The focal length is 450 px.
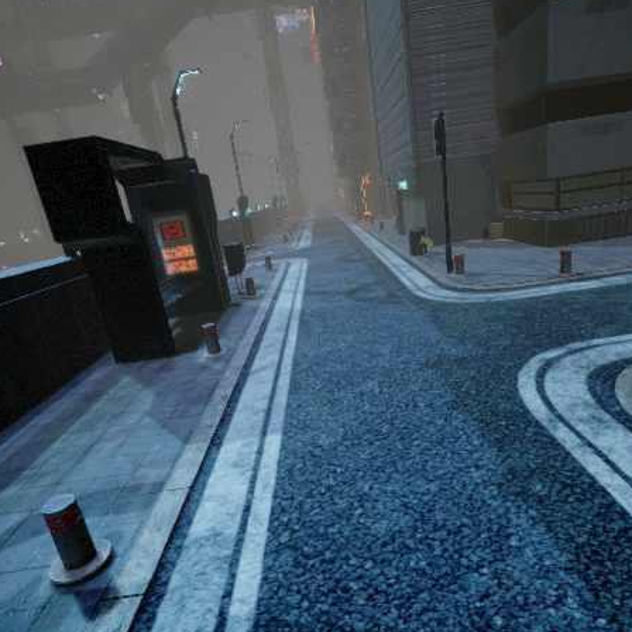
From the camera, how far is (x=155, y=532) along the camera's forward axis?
380 cm

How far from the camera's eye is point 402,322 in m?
8.70

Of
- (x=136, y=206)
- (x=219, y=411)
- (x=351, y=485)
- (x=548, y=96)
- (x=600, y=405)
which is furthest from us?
(x=548, y=96)

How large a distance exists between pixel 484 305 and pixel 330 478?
6063mm

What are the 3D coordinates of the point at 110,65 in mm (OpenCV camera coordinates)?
(-21862, -26540, 51188)

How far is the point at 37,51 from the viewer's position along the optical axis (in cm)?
6514

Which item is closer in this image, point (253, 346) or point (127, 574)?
point (127, 574)

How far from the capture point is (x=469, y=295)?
9.91 m

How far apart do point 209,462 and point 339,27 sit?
3847 centimetres

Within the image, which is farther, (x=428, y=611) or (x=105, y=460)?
(x=105, y=460)

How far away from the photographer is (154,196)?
11336mm

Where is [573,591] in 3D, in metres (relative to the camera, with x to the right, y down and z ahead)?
(1.61, 1.72, 2.64)

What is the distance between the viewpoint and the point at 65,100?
52.3 meters

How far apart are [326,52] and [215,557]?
154ft

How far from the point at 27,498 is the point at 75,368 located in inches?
166

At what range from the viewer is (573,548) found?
2.96 metres

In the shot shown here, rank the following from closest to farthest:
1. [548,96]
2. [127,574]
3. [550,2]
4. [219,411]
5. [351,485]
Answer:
[127,574] < [351,485] < [219,411] < [550,2] < [548,96]

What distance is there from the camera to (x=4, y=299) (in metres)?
7.29

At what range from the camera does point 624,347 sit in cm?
602

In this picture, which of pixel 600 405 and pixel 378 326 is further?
pixel 378 326

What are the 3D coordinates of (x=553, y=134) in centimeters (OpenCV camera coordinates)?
(683, -514, 1306)

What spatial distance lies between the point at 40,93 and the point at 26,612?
6183 centimetres

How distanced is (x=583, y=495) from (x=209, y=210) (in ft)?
35.4
